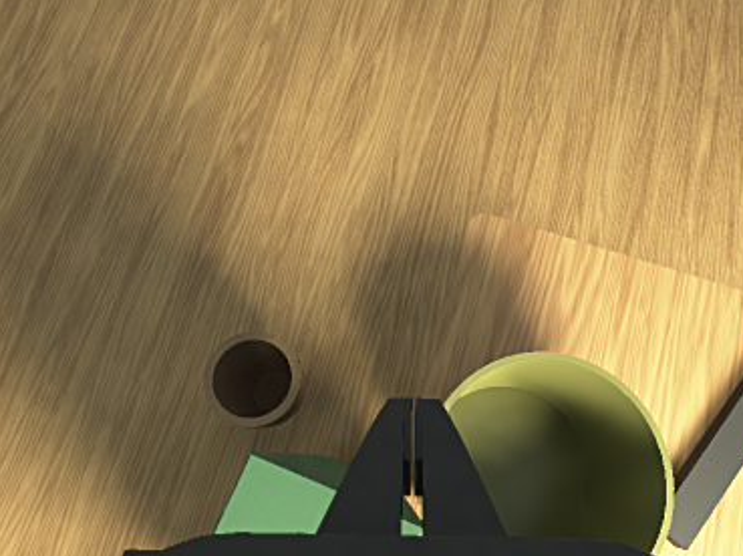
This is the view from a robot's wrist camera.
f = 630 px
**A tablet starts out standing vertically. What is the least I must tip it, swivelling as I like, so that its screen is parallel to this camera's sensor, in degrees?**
74

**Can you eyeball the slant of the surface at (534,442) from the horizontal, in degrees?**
0

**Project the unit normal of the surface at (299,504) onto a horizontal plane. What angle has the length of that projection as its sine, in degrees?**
0

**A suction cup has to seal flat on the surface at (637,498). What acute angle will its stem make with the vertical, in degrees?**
89

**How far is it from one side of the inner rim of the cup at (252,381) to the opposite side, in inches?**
1.8

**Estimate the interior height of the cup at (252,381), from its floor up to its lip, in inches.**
3.1

